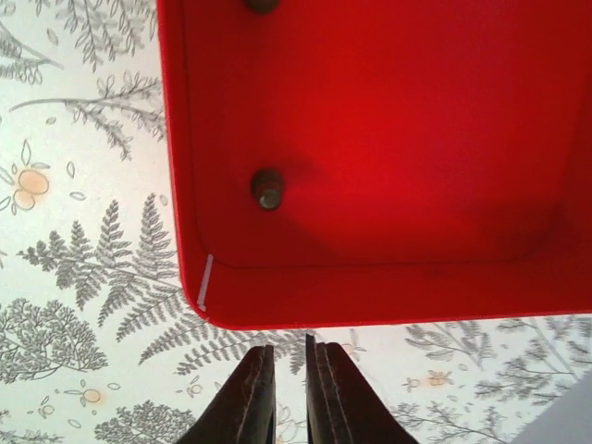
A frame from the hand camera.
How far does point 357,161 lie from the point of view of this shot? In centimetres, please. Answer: About 18.9 centimeters
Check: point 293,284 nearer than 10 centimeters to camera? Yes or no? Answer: No
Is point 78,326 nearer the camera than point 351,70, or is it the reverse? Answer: Point 351,70
